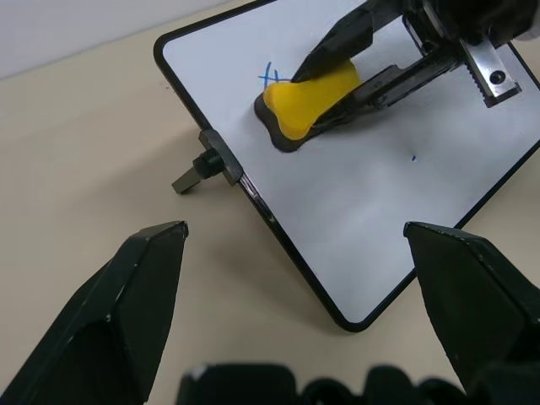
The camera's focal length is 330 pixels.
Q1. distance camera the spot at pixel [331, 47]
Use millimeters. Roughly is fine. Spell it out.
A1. One hundred seventy millimetres

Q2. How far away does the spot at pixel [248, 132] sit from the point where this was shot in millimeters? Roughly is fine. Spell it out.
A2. One hundred ninety-two millimetres

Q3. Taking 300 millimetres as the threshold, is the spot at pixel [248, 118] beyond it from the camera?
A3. No

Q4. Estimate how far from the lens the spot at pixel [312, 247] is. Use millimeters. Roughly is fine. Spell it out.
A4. One hundred ninety millimetres

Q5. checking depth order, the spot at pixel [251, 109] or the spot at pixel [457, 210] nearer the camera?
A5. The spot at pixel [251, 109]

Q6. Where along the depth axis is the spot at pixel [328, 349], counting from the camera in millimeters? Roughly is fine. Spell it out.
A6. One hundred eighty-nine millimetres

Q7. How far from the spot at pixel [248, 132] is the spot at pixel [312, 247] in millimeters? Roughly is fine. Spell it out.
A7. Seventy-six millimetres

